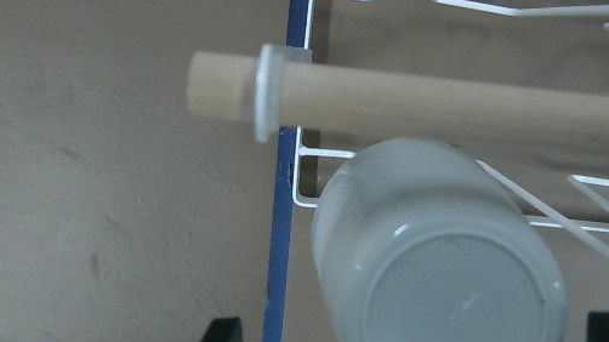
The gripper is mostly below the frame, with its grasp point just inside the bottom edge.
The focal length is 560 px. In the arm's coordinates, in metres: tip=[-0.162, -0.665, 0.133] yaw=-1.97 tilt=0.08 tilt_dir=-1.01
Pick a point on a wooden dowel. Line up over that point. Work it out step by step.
Wooden dowel: pixel (487, 106)
Spot straight below the gripper: (410, 327)
Error right in the image ≈ 0.010 m
Error up in the image ≈ 0.063 m
Image right, in the arm's axes = (cos(yaw), sin(yaw)) = (cos(-1.97), sin(-1.97)) = (-0.389, -0.921)
Image up, in the arm's axes = (-sin(yaw), cos(yaw)) = (0.921, -0.389)
Move = error right × image right + error up × image up = 0.010 × (-0.389, -0.921) + 0.063 × (0.921, -0.389) = (0.054, -0.034) m
Goal = tip + move = (-0.162, -0.665) + (0.054, -0.034) = (-0.108, -0.699) m
Length of the move = √(0.054² + (-0.034)²) = 0.064 m
Already lined up (within 0.02 m)? 0.064 ≥ 0.02, so no
